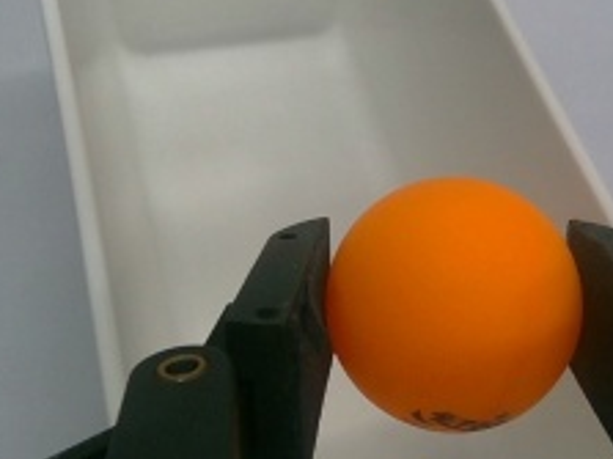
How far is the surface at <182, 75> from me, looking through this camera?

24.0 centimeters

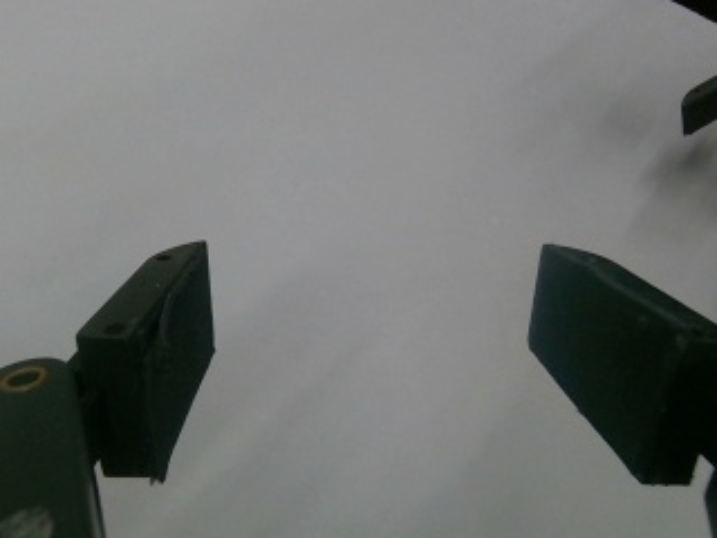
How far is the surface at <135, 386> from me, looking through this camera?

6.7 centimeters

